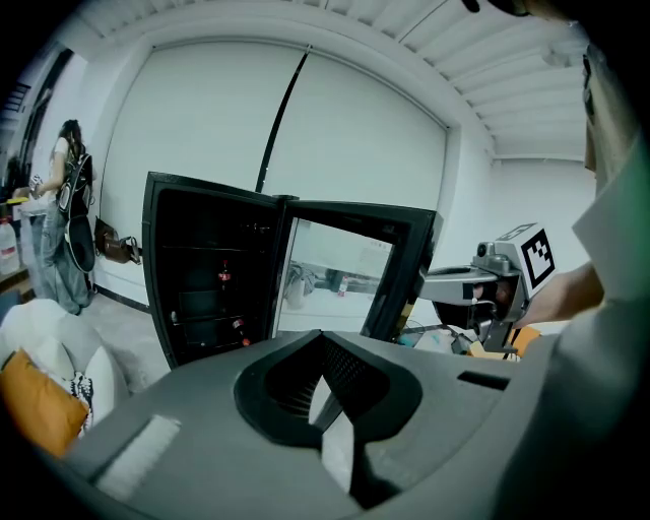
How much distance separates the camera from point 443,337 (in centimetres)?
166.8

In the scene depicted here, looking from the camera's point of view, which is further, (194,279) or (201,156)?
(201,156)

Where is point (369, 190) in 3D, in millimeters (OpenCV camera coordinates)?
(382, -585, 1226)

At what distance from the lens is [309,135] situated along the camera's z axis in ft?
3.28

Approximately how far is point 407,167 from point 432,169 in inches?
14.53

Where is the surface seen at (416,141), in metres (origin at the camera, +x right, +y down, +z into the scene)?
(0.942, -1.194, 1.201)

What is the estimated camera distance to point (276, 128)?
0.93 meters

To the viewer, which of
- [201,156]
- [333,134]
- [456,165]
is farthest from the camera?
[456,165]

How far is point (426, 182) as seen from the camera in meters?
1.34

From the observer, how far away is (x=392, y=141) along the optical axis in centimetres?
115.1

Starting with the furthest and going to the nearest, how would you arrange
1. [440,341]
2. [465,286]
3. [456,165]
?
1. [440,341]
2. [456,165]
3. [465,286]

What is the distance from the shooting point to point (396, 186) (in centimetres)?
127.4

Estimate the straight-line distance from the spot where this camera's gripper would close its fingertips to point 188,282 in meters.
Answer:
0.73

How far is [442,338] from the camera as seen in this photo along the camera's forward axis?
1643mm

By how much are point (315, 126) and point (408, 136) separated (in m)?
0.94

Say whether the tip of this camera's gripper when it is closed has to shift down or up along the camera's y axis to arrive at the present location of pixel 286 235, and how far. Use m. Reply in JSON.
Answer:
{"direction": "up", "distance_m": 0.119}

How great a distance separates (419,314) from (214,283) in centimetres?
199.7

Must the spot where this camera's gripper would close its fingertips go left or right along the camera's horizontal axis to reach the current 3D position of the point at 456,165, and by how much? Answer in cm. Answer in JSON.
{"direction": "right", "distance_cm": 144.7}

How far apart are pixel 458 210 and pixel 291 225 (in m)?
1.87

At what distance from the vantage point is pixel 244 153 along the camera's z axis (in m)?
0.91

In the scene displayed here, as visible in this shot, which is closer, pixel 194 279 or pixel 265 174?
pixel 194 279

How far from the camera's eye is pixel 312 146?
1031 millimetres

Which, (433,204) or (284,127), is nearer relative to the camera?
(284,127)

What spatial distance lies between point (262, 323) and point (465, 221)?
2199 mm

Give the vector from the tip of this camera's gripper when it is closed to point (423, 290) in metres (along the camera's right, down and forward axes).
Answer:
(0.112, -0.014, 0.057)

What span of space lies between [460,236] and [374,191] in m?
1.22

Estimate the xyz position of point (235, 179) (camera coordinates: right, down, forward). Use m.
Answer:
(-0.648, -0.575, 0.949)
